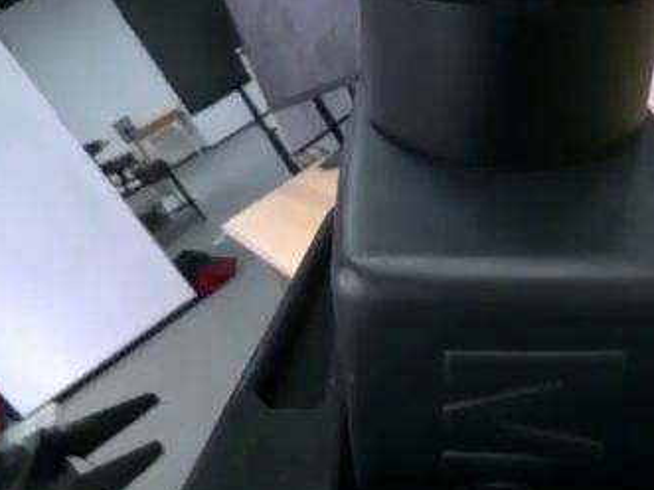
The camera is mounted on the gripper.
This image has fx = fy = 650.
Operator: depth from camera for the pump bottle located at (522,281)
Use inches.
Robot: 2.2
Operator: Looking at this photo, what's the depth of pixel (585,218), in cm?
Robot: 5.9
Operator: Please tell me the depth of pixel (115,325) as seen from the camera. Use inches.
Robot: 144.6
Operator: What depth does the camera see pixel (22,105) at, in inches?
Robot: 137.4
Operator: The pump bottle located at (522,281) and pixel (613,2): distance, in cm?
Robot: 2.7
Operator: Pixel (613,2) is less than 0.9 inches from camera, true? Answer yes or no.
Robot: no
